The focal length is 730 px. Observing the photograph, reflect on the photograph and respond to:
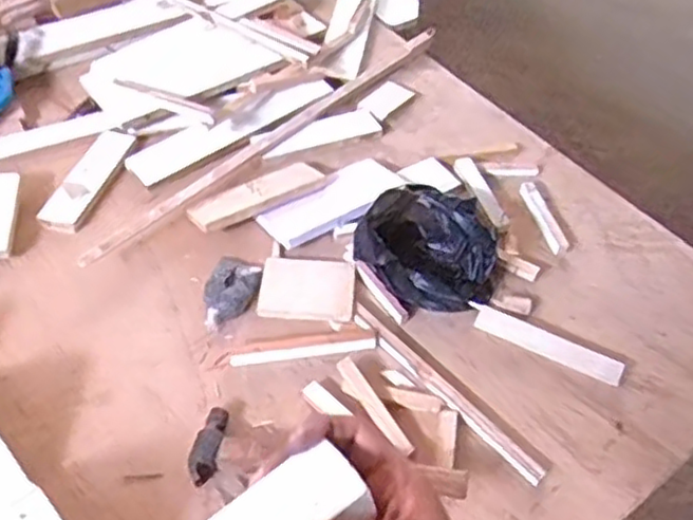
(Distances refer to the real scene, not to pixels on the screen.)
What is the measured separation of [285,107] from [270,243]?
0.279m

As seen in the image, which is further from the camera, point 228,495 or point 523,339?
point 523,339

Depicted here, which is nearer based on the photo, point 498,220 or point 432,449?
point 432,449

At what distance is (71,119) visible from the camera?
1181mm

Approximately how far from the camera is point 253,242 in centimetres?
104.3

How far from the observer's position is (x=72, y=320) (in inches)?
37.30

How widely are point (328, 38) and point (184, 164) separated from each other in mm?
385

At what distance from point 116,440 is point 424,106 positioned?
0.724 meters

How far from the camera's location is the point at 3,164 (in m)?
1.096

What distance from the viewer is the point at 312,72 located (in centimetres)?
121.9

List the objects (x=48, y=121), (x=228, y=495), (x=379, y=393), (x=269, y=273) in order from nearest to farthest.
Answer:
(x=228, y=495) < (x=379, y=393) < (x=269, y=273) < (x=48, y=121)

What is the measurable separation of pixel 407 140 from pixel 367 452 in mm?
887

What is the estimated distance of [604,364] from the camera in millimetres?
918

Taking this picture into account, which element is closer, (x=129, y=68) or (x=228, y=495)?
(x=228, y=495)

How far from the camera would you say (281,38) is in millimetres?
1257

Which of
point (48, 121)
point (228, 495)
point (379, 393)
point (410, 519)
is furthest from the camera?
point (48, 121)

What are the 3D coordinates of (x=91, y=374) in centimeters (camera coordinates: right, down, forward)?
(-31.1, 14.0, 90.5)

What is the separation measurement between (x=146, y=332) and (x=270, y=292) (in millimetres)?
166

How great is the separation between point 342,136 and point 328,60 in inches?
6.43

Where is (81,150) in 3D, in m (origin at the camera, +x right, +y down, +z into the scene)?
(-0.401, -0.166, 1.127)

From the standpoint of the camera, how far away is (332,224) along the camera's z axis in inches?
41.18

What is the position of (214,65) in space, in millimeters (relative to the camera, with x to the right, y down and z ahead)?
(-219, -325, 1234)

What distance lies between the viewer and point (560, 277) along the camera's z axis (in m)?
1.029
